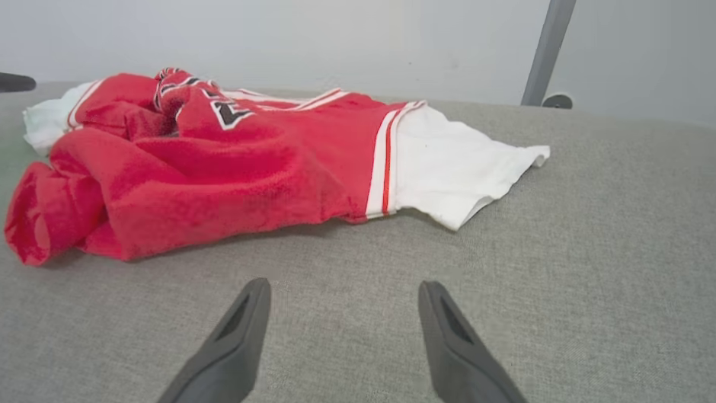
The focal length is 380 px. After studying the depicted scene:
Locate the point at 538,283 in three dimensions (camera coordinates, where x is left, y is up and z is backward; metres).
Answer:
(-0.105, -0.048, -0.223)

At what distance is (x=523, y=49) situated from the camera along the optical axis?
1.720 feet

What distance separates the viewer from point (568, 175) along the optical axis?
29.6 cm

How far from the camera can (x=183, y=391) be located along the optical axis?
0.221 feet

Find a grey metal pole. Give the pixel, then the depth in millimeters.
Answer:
[550,27], 505 millimeters

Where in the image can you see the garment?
(219, 164)

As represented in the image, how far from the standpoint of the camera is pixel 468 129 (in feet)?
1.09

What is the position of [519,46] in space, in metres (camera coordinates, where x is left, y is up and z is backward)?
(-0.214, 0.206, -0.522)

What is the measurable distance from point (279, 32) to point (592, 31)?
0.42 metres

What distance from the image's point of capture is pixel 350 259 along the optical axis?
0.23 m

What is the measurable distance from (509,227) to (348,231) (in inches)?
4.18

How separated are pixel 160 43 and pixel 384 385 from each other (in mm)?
630

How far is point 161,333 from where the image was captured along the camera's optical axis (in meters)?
0.20

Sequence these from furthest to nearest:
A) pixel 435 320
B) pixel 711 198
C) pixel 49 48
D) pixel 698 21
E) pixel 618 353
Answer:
pixel 49 48 → pixel 698 21 → pixel 711 198 → pixel 618 353 → pixel 435 320

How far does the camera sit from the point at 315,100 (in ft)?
1.26

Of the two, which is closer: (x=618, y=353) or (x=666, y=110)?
(x=618, y=353)

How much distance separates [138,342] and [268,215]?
3.97 inches

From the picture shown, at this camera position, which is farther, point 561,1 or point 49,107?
point 561,1

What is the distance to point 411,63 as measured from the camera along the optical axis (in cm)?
55.9
